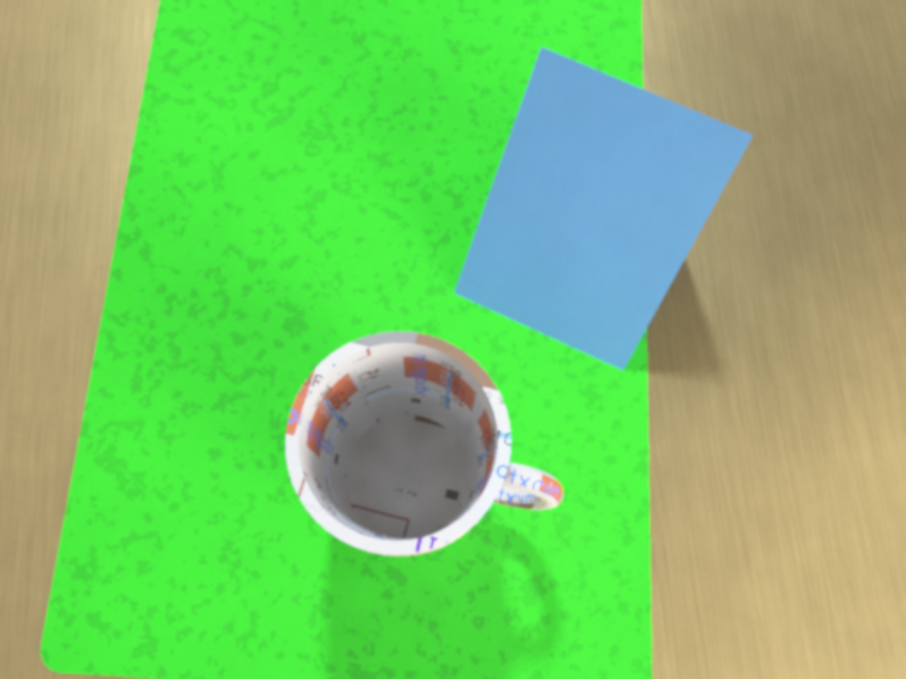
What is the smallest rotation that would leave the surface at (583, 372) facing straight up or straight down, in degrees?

0

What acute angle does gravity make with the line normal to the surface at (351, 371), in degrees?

89

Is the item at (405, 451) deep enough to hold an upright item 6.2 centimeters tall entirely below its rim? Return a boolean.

true

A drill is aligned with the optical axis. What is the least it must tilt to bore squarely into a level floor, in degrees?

17

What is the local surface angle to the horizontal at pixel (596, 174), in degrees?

53

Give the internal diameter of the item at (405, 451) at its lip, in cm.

7.6

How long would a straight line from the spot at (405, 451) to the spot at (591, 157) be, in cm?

16.9

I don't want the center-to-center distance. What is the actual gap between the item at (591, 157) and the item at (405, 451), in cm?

6.3

